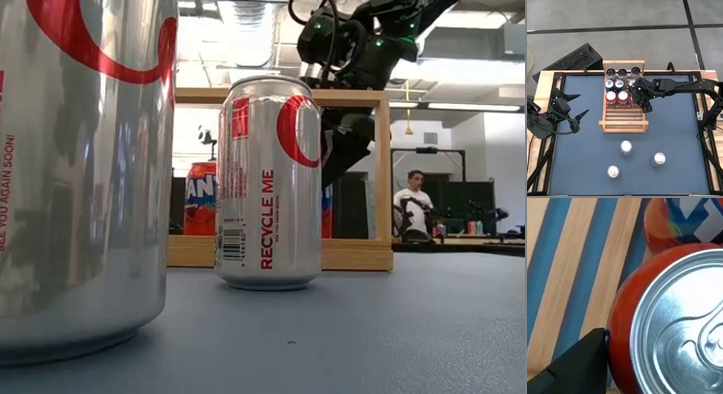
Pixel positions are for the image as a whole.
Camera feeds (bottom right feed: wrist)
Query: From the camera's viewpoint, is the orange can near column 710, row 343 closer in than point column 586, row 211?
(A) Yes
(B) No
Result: A
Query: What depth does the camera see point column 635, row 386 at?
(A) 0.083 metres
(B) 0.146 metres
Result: A
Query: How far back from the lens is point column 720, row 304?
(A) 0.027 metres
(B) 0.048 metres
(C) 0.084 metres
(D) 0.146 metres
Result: C
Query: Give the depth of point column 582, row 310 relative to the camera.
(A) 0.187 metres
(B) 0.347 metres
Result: A
